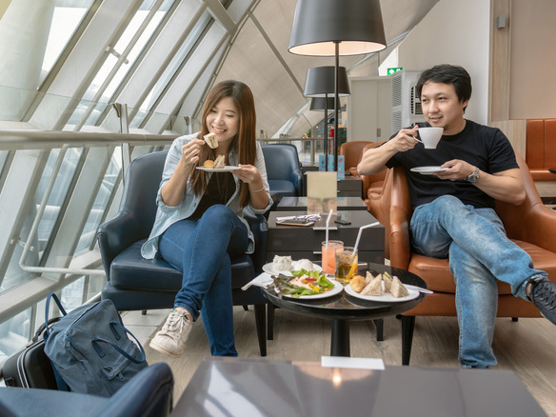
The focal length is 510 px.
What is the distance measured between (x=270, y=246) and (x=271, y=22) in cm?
741

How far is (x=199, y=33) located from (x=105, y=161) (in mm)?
4406

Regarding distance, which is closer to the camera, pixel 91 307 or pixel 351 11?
pixel 91 307

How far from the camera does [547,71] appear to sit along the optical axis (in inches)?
287

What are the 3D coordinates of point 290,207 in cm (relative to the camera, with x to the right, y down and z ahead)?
(7, -1, 282)

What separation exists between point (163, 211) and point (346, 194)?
209 centimetres

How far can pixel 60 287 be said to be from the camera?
272cm

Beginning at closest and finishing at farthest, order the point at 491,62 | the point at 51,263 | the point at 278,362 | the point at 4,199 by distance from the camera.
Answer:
the point at 278,362
the point at 4,199
the point at 51,263
the point at 491,62

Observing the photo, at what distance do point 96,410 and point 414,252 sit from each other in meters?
1.89

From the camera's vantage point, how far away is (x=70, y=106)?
260cm

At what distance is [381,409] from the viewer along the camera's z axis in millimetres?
1056

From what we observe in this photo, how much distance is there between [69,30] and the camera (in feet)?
12.6

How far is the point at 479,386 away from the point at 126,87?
5043 millimetres

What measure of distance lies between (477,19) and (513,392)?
7425mm

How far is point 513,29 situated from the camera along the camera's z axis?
7.16m

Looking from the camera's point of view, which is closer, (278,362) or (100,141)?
(278,362)

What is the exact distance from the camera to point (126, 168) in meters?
3.31

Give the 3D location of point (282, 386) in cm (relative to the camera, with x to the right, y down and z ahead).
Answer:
(1, 40, 114)

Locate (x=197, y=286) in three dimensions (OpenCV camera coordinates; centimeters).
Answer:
(-29, 28, 185)

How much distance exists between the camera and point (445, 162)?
8.04 ft

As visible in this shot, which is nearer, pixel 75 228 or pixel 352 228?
pixel 352 228

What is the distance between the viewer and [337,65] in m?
3.22

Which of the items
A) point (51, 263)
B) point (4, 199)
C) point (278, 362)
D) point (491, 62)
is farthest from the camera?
point (491, 62)
